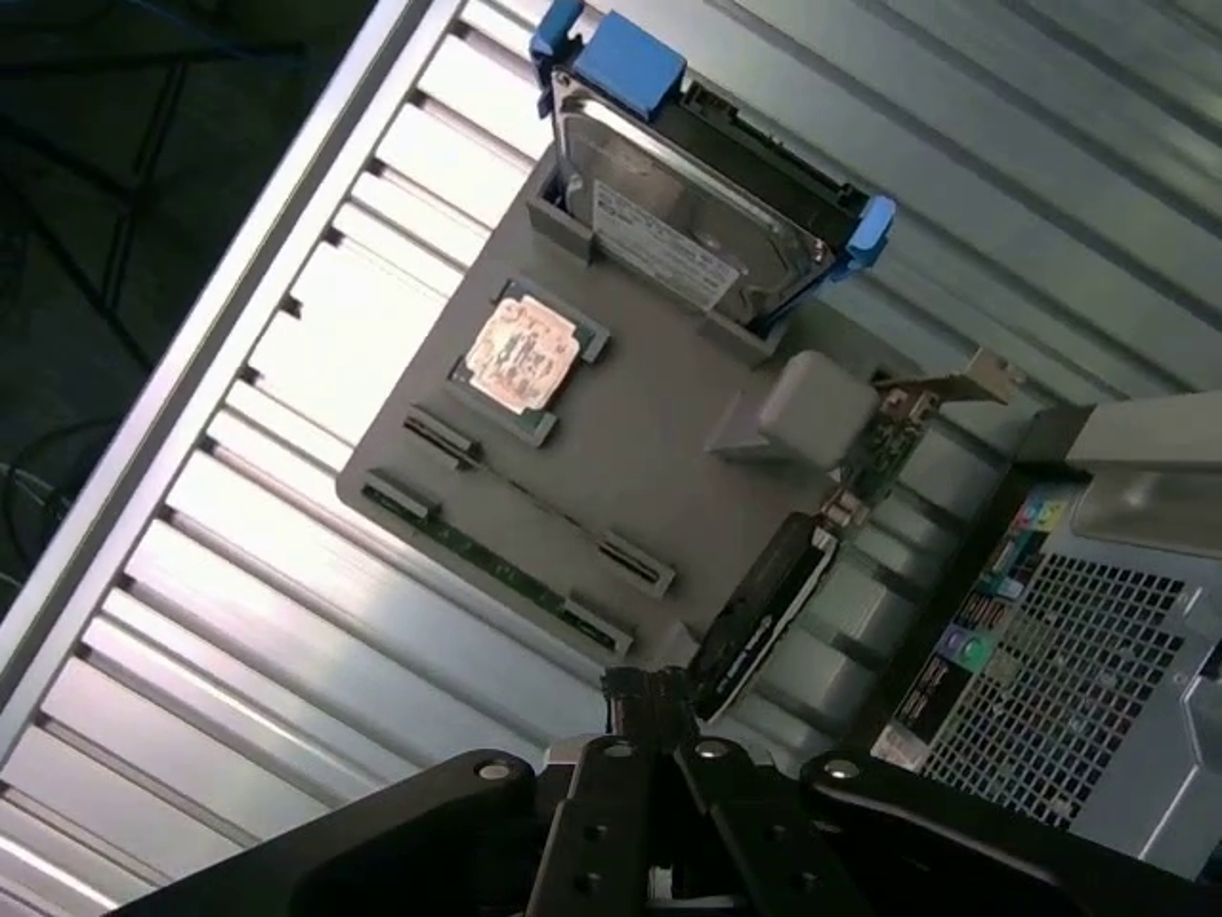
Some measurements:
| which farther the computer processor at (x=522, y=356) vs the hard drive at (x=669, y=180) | computer processor |
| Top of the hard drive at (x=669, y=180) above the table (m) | 0.16 |
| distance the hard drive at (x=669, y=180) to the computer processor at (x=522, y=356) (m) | 0.14 |
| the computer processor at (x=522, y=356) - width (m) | 0.05 |
